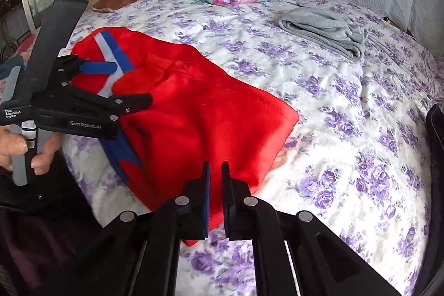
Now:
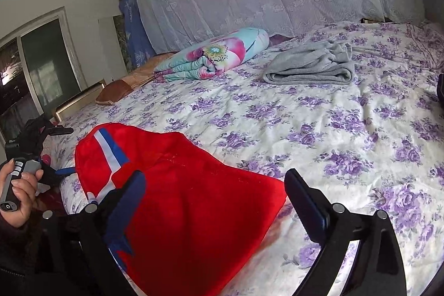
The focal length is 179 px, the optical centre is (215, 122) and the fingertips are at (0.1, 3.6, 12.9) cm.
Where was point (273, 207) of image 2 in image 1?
[286, 134]
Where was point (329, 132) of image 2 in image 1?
[331, 92]
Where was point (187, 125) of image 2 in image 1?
[197, 42]
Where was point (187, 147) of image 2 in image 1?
[201, 60]
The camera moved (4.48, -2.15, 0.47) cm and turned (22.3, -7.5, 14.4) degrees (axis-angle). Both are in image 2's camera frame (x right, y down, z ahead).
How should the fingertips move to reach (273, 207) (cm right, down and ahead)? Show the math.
Same point in image 1: (286, 134)
Lens distortion: large, but it mostly cancels out here
Without the rotation = (286, 134) rotated by (-22.3, 7.5, -14.4) degrees = (333, 187)
Shift in x = 333 - 273 = 60 px
Pixels from centre = 333 - 215 = 118 px
Depth = (focal length × move right - pixels from centre × move ahead) / shift = (179 × 4.48 - 118 × 0.47) / 60 = (801.92 - 55.46) / 60 = 746.46 / 60 = 12.4 cm
Right of the camera ≈ 4.5 cm
Down from the camera ≈ 6.8 cm
Offset = (right, down, depth) - fingertips = (4.5, 6.8, 12.4) - (0.1, 3.6, 12.9) = (4.4, 3.2, -0.5) cm
Would the fingertips close on that exact spot? no
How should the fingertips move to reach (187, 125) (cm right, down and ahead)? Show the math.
Same point in image 1: (197, 42)
Lens distortion: too large to triangulate
Estimated depth ≈ 36.2 cm
Right of the camera = (x - centre x) × depth / focal length = (187 - 215) × 36.2 / 179 = -5.7 cm
Down from the camera = (y - centre y) × depth / focal length = (125 - 122) × 36.2 / 179 = 0.6 cm
Offset = (right, down, depth) - fingertips = (-5.7, 0.6, 36.2) - (0.1, 3.6, 12.9) = (-5.8, -3.0, 23.3) cm
Would the fingertips close on that exact spot? no
